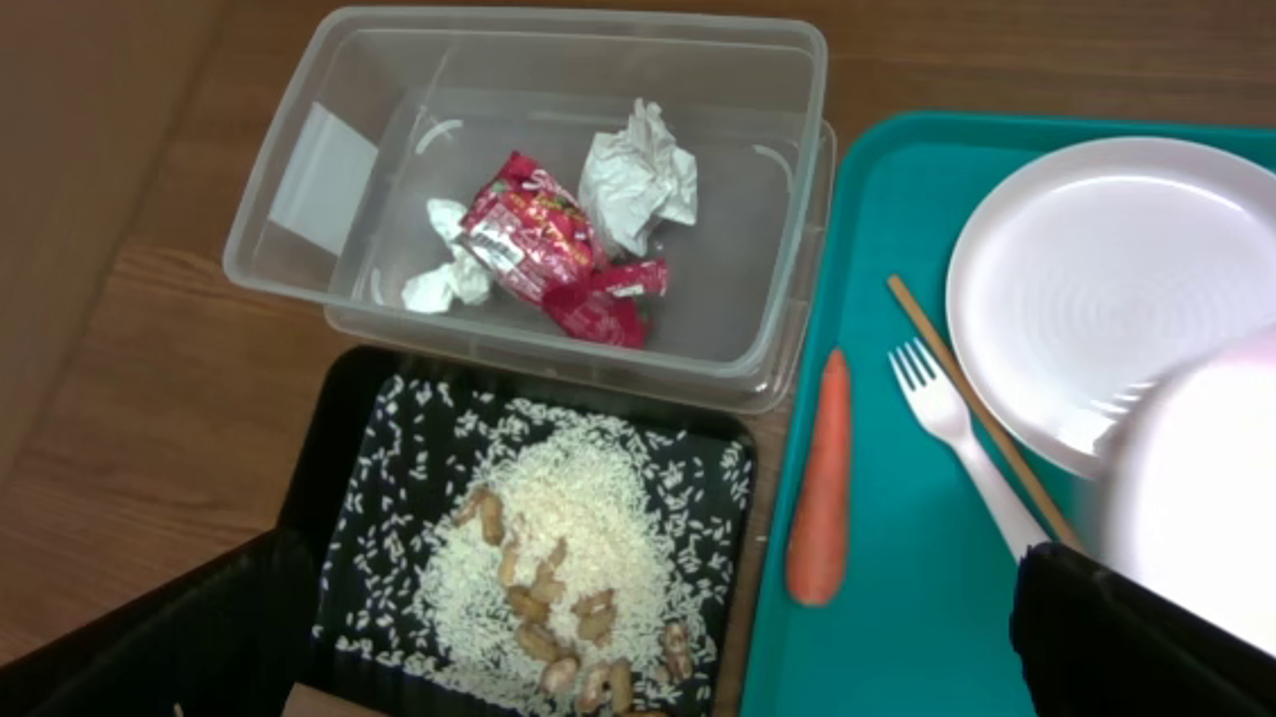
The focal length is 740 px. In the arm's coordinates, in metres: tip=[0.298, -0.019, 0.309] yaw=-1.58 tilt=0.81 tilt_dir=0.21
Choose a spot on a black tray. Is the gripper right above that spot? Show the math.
Black tray: pixel (372, 684)
Where the gripper would land: (795, 568)
Error right in the image ≈ -0.244 m
Error up in the image ≈ -0.066 m
Image right, in the arm's axes = (cos(yaw), sin(yaw)) = (cos(-1.58), sin(-1.58)) = (-0.009, -1.000)
Image up, in the arm's axes = (-sin(yaw), cos(yaw)) = (1.000, -0.009)
Move = error right × image right + error up × image up = -0.244 × (-0.009, -1.000) + (-0.066) × (1.000, -0.009) = (-0.064, 0.245) m
Target = tip + move = (0.298, -0.019) + (-0.064, 0.245) = (0.234, 0.226) m
Length of the move = √((-0.064)² + 0.245²) = 0.253 m
Lined up (within 0.02 m)? 0.253 ≥ 0.02, so no
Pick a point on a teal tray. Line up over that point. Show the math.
Teal tray: pixel (903, 650)
Where the gripper would land: (795, 568)
Error right in the image ≈ 0.049 m
Error up in the image ≈ -0.038 m
Image right, in the arm's axes = (cos(yaw), sin(yaw)) = (cos(-1.58), sin(-1.58)) = (-0.009, -1.000)
Image up, in the arm's axes = (-sin(yaw), cos(yaw)) = (1.000, -0.009)
Move = error right × image right + error up × image up = 0.049 × (-0.009, -1.000) + (-0.038) × (1.000, -0.009) = (-0.038, -0.049) m
Target = tip + move = (0.298, -0.019) + (-0.038, -0.049) = (0.260, -0.068) m
Length of the move = √((-0.038)² + (-0.049)²) = 0.062 m
Lined up to begin with (within 0.02 m)? 0.062 ≥ 0.02, so no
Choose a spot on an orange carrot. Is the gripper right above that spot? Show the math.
Orange carrot: pixel (824, 503)
Where the gripper would land: (795, 568)
Error right in the image ≈ 0.016 m
Error up in the image ≈ 0.031 m
Image right, in the arm's axes = (cos(yaw), sin(yaw)) = (cos(-1.58), sin(-1.58)) = (-0.009, -1.000)
Image up, in the arm's axes = (-sin(yaw), cos(yaw)) = (1.000, -0.009)
Move = error right × image right + error up × image up = 0.016 × (-0.009, -1.000) + 0.031 × (1.000, -0.009) = (0.031, -0.016) m
Target = tip + move = (0.298, -0.019) + (0.031, -0.016) = (0.329, -0.035) m
Length of the move = √(0.031² + (-0.016)²) = 0.035 m
Lined up (within 0.02 m)? 0.035 ≥ 0.02, so no
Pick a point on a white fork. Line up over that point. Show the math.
White fork: pixel (933, 399)
Where the gripper would land: (795, 568)
Error right in the image ≈ 0.074 m
Error up in the image ≈ 0.085 m
Image right, in the arm's axes = (cos(yaw), sin(yaw)) = (cos(-1.58), sin(-1.58)) = (-0.009, -1.000)
Image up, in the arm's axes = (-sin(yaw), cos(yaw)) = (1.000, -0.009)
Move = error right × image right + error up × image up = 0.074 × (-0.009, -1.000) + 0.085 × (1.000, -0.009) = (0.084, -0.075) m
Target = tip + move = (0.298, -0.019) + (0.084, -0.075) = (0.382, -0.094) m
Length of the move = √(0.084² + (-0.075)²) = 0.113 m
Lined up to begin with (within 0.02 m)? 0.113 ≥ 0.02, so no
